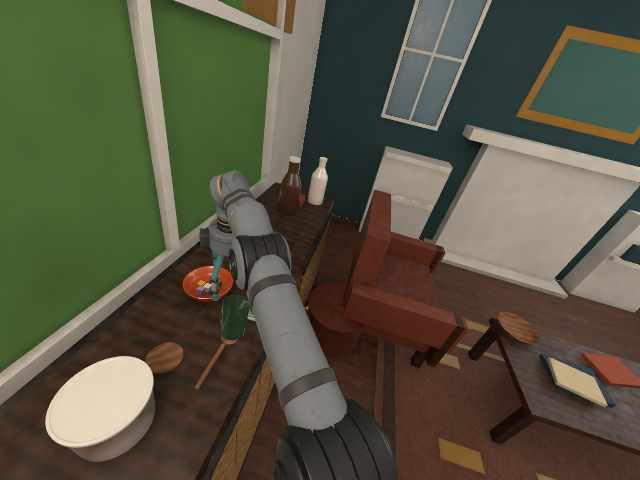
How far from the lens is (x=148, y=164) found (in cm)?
97.9

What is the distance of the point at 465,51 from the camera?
2455 millimetres

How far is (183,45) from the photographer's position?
975 mm

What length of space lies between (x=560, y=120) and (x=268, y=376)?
3.400 meters

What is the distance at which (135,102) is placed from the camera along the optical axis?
85.5 centimetres

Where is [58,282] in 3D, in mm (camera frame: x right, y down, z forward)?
(-783, 127, 785)

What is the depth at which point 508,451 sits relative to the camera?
1540mm

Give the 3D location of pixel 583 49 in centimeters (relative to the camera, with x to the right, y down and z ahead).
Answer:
(227.1, -164.2, 225.9)

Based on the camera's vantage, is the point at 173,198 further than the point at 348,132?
No

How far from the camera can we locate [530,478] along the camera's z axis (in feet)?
4.751

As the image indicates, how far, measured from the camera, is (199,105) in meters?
1.154

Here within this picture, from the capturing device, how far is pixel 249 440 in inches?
46.94

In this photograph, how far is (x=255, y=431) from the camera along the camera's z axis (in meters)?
1.306

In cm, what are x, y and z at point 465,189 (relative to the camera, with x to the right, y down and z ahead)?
(159.9, -55.5, 288.0)

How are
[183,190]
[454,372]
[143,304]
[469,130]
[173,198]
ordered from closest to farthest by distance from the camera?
[143,304]
[173,198]
[183,190]
[454,372]
[469,130]

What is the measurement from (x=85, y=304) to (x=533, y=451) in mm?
2421

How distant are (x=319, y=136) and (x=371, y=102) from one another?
68.9 centimetres

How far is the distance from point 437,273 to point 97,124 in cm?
303.4

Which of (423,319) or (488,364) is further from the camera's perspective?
(488,364)

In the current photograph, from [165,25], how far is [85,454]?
3.979 ft

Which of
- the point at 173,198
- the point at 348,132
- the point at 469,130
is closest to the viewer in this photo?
the point at 173,198

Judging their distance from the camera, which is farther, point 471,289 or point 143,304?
point 471,289

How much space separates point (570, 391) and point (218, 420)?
1875 mm
